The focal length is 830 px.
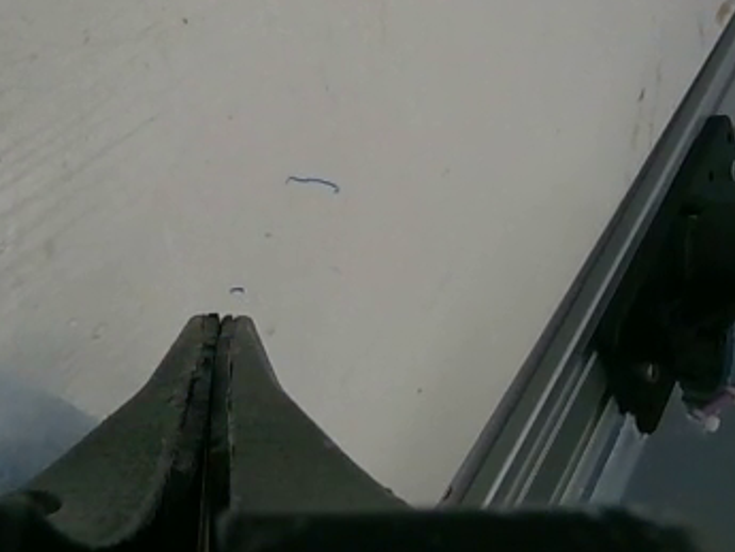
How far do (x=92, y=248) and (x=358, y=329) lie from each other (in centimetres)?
10.6

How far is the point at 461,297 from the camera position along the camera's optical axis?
1.070 feet

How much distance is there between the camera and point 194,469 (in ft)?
0.274

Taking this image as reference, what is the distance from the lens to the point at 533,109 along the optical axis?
36.3 cm

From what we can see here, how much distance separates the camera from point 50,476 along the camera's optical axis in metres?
0.079

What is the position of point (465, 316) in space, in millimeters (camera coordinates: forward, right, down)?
(329, 37, 15)

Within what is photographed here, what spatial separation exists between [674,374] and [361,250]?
249 mm

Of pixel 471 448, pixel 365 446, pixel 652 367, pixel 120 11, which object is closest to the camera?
pixel 120 11

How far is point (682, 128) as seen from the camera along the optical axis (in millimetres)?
486

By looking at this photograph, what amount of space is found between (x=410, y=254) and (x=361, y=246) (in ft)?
0.088

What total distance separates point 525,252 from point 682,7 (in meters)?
0.228

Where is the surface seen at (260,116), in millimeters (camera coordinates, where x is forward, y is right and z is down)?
(240, -31, -47)

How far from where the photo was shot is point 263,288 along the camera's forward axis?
0.802 ft

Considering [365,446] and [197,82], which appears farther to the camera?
[365,446]

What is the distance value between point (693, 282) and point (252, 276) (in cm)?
29.1

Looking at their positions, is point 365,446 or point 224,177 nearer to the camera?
point 224,177

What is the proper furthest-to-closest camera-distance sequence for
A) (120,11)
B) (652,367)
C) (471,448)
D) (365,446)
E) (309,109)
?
(652,367), (471,448), (365,446), (309,109), (120,11)

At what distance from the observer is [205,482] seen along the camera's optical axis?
0.271ft

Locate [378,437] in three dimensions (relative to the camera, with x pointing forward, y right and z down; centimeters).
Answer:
(29.1, 0.3, 5.4)

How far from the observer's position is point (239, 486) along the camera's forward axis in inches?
2.94

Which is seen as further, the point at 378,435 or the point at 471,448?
the point at 471,448

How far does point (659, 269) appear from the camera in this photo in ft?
1.435
